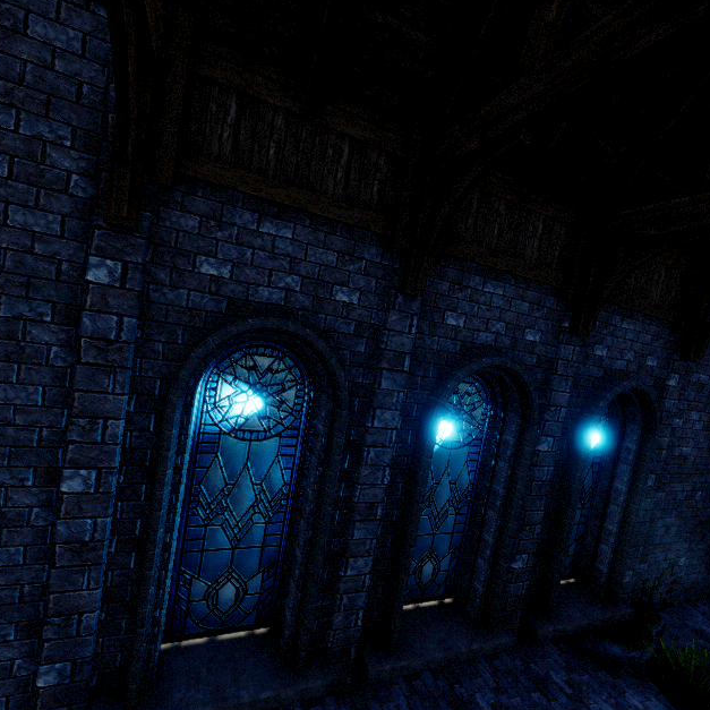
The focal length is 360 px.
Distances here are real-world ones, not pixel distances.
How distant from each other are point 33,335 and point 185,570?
3.03 meters

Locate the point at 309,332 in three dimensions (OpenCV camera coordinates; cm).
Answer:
(-48, -24, 382)

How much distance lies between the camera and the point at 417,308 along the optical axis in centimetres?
449

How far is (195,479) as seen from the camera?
4177 millimetres

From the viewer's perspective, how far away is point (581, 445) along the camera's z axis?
19.1ft

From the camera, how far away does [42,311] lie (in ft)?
10.3

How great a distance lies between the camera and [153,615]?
12.3 ft

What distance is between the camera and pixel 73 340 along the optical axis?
3258 mm

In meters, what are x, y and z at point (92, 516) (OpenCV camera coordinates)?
(-2.50, 1.54, 3.42)

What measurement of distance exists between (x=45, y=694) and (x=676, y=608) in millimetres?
11209

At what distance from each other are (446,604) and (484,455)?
8.07 feet

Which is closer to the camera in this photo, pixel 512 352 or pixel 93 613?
pixel 93 613

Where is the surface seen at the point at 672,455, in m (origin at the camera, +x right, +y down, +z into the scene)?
(6.28, 2.00, 7.18)

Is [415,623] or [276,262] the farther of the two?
[415,623]

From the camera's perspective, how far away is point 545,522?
599 cm

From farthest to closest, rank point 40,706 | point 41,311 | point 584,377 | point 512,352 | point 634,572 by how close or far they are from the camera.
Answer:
point 634,572, point 584,377, point 512,352, point 40,706, point 41,311

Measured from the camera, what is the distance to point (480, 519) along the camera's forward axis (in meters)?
5.83

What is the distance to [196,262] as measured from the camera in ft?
11.7

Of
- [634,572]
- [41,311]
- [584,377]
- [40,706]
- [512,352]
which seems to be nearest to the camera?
[41,311]

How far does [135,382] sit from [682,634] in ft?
35.0

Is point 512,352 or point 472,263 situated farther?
point 512,352

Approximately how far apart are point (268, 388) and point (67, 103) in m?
3.16

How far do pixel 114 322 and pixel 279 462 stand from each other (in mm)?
2401
